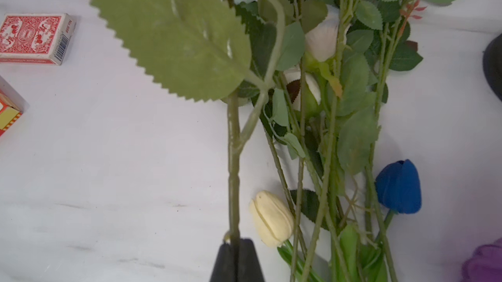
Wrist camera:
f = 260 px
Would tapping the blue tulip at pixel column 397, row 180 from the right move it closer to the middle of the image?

yes

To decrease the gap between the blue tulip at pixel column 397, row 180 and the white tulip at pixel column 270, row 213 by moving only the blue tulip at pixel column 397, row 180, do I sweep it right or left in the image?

left

